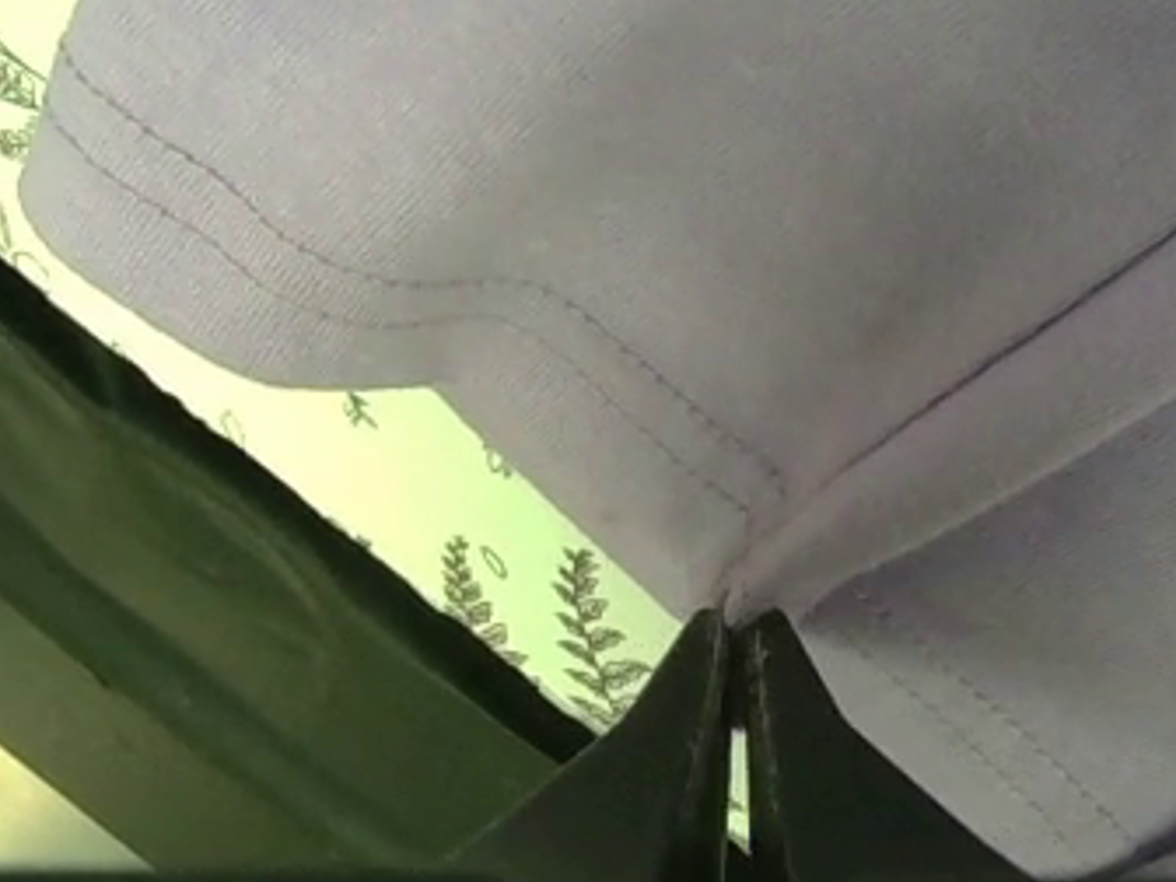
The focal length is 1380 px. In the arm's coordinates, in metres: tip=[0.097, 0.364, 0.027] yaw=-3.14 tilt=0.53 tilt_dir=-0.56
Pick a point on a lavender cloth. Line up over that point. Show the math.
Lavender cloth: at (1125, 166)
Spot straight below the gripper: (773, 593)
Offset right in the image: about 0.031 m
Offset up in the image: about 0.056 m
Image right, in the arm's axes = (cos(yaw), sin(yaw)) = (cos(-3.14), sin(-3.14)) = (-1.000, -0.002)
Image up, in the arm's axes = (-sin(yaw), cos(yaw)) = (0.002, -1.000)
Move = offset right * image right + offset up * image up = 0.031 * (-1.000, -0.002) + 0.056 * (0.002, -1.000) = (-0.031, -0.056) m
Goal = tip + move = (0.097, 0.364) + (-0.031, -0.056) = (0.066, 0.308) m
Length of the move = sqrt((-0.031)^2 + (-0.056)^2) = 0.064 m
Lined up already (within 0.02 m)? 0.064 >= 0.02, so no
